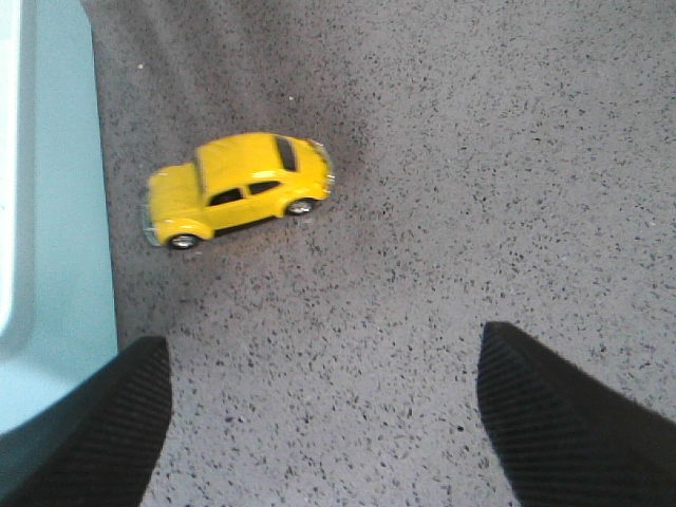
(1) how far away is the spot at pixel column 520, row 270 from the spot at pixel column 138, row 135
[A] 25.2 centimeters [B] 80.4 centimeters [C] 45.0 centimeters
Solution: A
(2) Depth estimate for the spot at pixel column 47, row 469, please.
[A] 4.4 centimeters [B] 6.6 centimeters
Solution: B
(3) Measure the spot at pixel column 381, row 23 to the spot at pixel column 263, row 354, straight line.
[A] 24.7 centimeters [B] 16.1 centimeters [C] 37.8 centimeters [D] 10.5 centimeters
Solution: A
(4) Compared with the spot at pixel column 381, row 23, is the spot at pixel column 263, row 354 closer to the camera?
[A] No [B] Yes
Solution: B
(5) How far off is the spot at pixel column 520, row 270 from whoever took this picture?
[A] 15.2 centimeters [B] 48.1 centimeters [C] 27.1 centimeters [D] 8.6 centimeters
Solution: C
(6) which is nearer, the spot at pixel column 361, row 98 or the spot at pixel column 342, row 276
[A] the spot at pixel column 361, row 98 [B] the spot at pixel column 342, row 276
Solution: B
